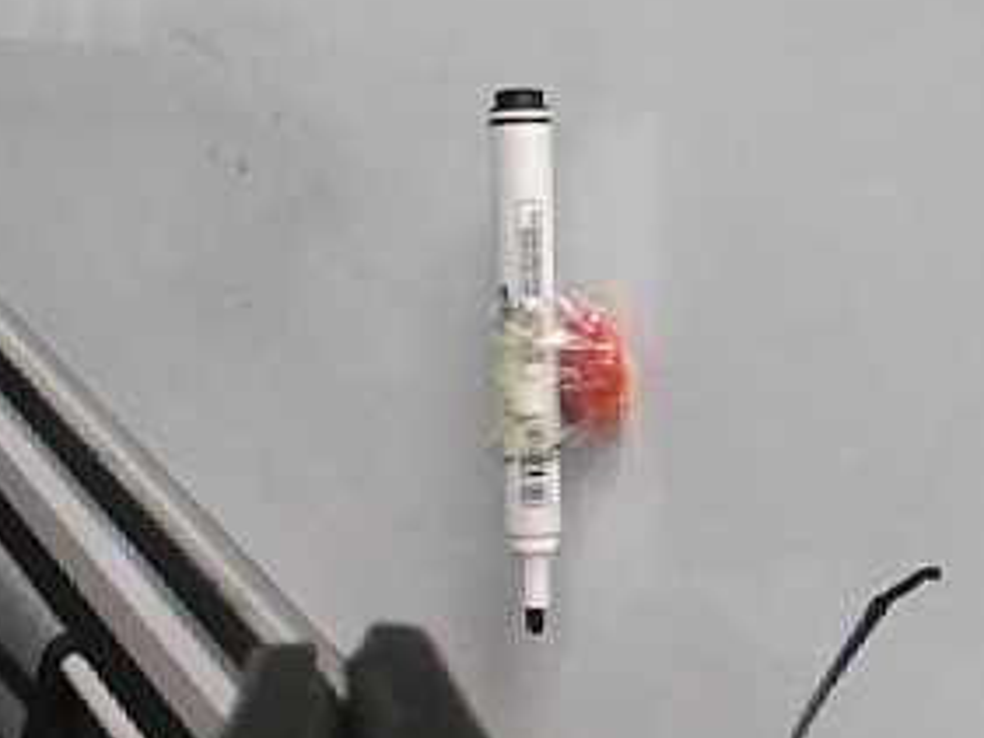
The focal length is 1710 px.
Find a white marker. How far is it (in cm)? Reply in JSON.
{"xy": [527, 362], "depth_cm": 41.6}
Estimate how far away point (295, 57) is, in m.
0.532
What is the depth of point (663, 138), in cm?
40.8
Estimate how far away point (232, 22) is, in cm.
56.2
